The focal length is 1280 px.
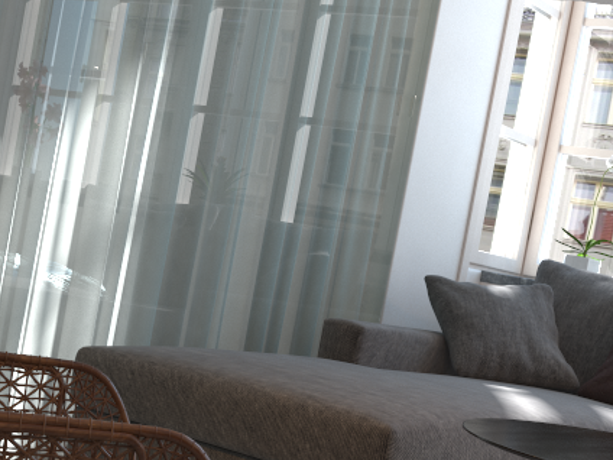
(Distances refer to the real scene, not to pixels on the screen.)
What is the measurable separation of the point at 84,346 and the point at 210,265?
0.51 metres

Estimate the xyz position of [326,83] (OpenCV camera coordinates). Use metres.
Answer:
(0.07, -0.46, 4.15)

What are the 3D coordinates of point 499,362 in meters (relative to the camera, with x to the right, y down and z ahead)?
(0.63, 0.43, 4.11)

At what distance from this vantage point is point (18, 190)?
3267 mm

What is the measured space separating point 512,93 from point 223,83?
6160cm

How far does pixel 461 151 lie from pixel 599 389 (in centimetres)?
119

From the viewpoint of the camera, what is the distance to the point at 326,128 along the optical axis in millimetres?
4175

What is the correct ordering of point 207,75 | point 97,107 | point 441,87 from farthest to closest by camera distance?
point 441,87
point 207,75
point 97,107

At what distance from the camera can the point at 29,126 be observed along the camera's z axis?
327 cm

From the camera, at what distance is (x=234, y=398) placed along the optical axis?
2881 mm

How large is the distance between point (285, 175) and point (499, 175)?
6095 cm

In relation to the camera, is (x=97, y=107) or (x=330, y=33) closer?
(x=97, y=107)

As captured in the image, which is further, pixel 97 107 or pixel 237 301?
pixel 237 301

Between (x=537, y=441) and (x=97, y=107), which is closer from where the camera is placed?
(x=537, y=441)

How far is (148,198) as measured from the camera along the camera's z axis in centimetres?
361

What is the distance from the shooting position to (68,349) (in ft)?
11.3

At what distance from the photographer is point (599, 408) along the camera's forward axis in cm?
376

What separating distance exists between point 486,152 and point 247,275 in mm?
1377

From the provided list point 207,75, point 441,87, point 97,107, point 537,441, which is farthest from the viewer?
point 441,87

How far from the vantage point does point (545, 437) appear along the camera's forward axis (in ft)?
7.39

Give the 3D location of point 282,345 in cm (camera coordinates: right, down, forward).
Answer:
(-8, 37, 414)

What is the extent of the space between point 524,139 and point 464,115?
491mm

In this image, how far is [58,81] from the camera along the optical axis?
3326mm
